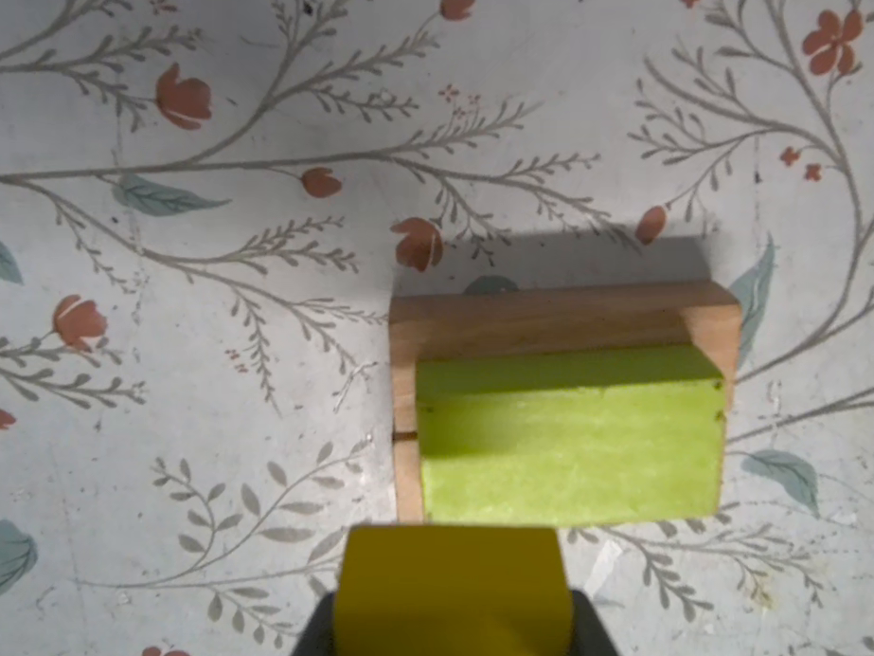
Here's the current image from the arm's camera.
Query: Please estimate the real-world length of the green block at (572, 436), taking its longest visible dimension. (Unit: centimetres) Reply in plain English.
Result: My estimate is 6.0 centimetres.
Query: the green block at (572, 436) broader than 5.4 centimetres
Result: No
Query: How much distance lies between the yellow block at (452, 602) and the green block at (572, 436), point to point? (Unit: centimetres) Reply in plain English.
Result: Close to 4.9 centimetres.
